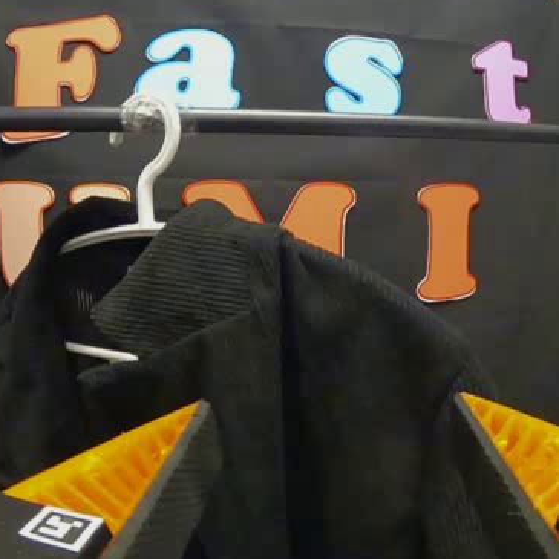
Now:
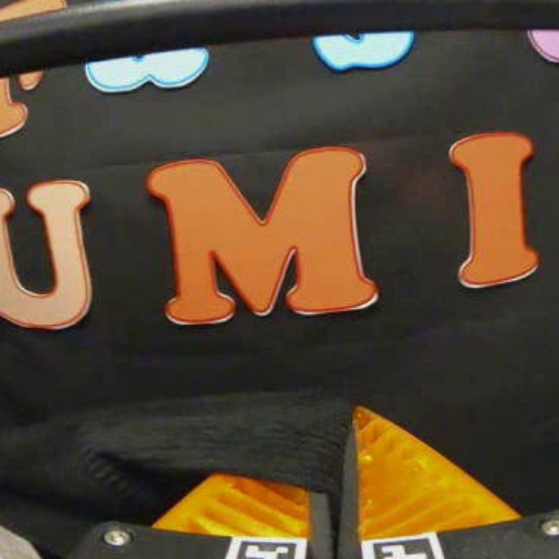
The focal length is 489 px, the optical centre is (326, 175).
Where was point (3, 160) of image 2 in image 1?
[48, 158]
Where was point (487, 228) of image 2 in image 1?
[440, 257]
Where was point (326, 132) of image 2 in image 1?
[327, 169]
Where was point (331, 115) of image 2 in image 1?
[331, 156]
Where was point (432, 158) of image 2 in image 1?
[404, 198]
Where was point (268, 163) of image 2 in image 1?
[281, 189]
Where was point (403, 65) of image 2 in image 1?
[390, 122]
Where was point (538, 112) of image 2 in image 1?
[486, 170]
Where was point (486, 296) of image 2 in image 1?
[436, 309]
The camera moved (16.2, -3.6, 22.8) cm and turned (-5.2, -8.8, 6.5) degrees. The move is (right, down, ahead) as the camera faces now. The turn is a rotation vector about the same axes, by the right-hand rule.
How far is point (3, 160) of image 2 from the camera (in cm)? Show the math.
Match in image 1: (48, 158)
Lens distortion: too large to triangulate
Estimated depth ≈ 80.3 cm
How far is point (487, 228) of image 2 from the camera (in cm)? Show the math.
Match in image 1: (440, 257)
Lens distortion: too large to triangulate
Estimated depth ≈ 84.3 cm
